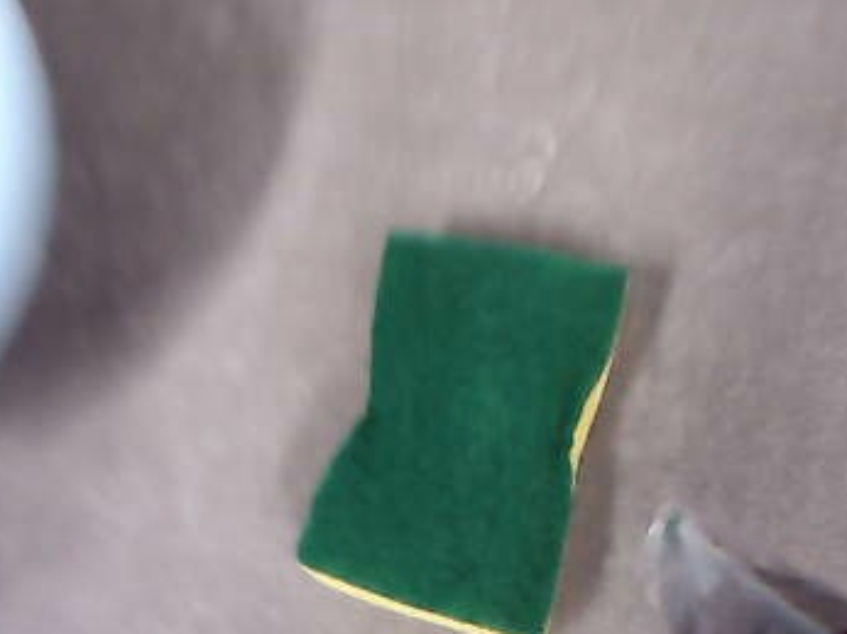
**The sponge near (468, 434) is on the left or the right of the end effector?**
right

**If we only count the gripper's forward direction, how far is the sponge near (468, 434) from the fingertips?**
about 144 millimetres

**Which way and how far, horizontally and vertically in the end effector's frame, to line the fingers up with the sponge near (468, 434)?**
right by 46 millimetres, then down by 59 millimetres

